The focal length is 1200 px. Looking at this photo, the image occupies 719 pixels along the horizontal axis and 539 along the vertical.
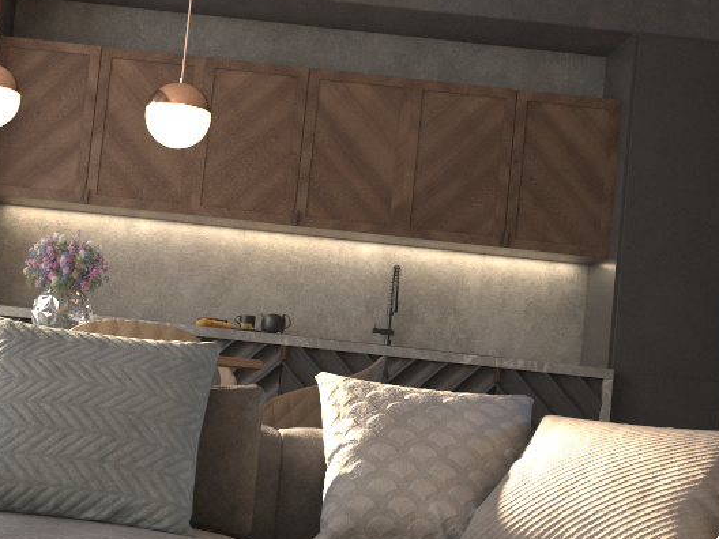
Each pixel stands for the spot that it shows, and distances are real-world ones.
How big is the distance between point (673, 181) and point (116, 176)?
9.66 ft

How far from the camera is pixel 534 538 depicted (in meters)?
2.40

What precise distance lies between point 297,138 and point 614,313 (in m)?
1.91

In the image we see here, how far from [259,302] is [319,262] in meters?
0.41

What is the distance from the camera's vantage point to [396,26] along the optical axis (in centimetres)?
682

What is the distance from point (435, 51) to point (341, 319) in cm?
163

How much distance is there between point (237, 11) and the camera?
22.2ft

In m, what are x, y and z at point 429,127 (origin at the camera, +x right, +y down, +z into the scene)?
(0.37, -0.77, 6.59)

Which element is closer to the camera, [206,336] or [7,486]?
[7,486]

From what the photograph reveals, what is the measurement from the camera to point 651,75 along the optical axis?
259 inches

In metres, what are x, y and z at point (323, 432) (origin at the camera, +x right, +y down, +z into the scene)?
(-0.08, 0.37, 2.74)

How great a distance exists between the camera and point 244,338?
6.13 m

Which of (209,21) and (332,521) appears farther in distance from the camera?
(209,21)

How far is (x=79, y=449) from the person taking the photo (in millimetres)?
2376

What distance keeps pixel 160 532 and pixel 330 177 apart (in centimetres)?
431

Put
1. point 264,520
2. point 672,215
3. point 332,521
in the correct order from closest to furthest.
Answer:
1. point 332,521
2. point 264,520
3. point 672,215

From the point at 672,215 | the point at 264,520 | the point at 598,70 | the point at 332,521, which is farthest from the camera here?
the point at 598,70

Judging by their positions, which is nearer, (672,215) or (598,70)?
(672,215)

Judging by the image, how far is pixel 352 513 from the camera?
251cm

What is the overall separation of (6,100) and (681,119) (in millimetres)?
3783

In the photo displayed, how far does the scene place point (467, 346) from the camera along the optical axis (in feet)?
22.5

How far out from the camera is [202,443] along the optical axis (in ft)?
8.58

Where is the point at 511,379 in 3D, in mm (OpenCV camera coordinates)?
(773, 565, 6291)
